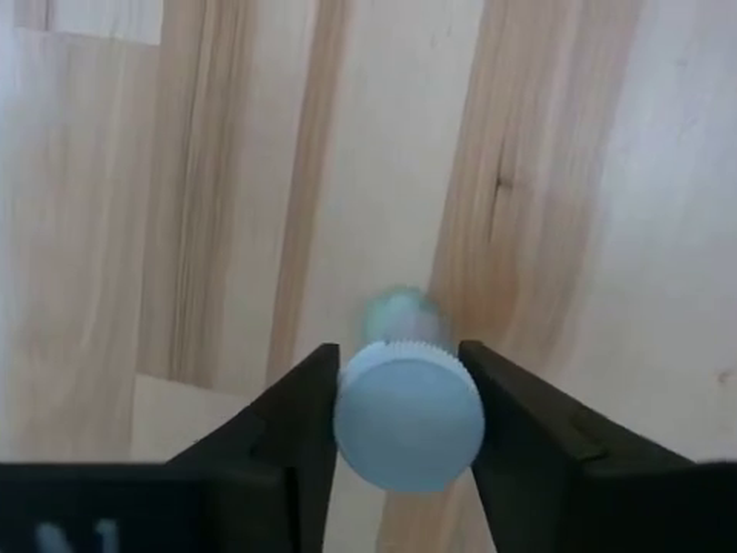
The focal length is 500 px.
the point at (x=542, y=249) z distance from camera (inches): 5.3
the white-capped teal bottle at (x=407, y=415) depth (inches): 3.3
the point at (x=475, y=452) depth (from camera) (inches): 3.3
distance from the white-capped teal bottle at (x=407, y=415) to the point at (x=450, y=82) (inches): 3.5
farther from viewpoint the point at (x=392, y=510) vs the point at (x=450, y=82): point at (x=392, y=510)
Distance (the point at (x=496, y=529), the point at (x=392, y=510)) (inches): 3.2
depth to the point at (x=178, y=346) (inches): 6.1
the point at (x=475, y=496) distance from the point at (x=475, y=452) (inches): 3.1
